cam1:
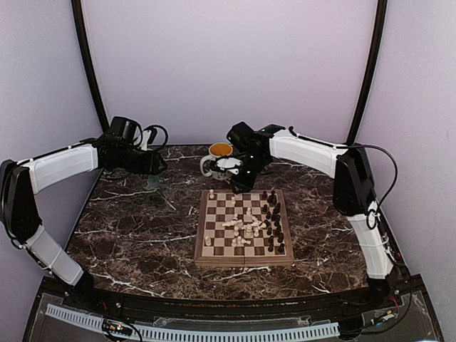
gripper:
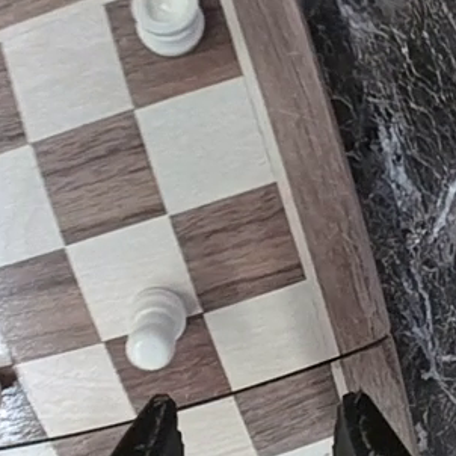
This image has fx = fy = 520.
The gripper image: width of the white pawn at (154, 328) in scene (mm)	13
